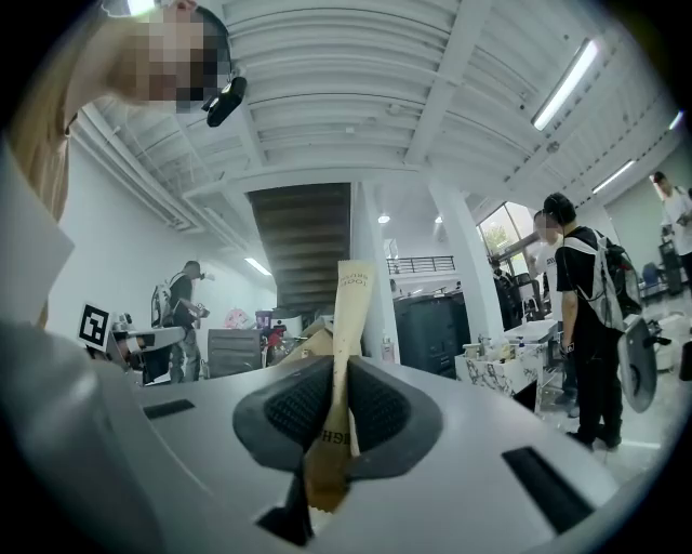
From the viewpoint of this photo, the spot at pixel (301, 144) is 145.2 centimetres away.
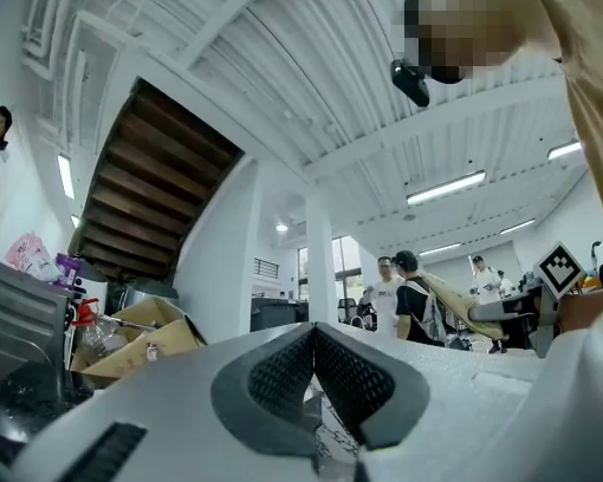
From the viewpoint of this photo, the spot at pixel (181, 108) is 133.0 centimetres away.
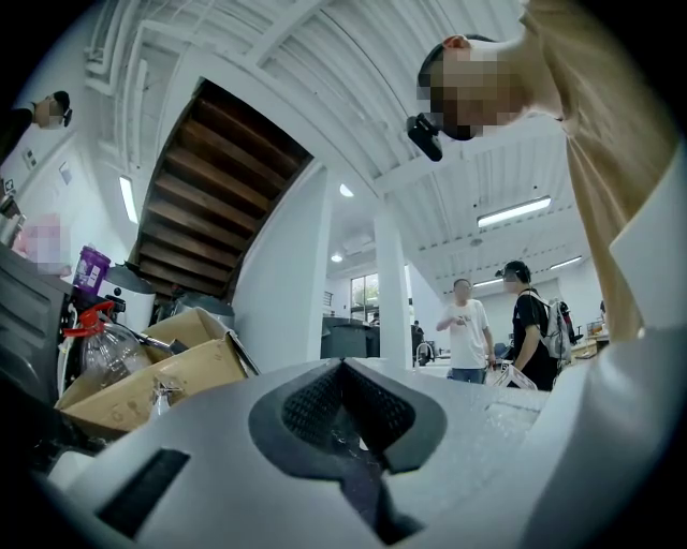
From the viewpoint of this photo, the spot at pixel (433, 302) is 530.1 centimetres away.
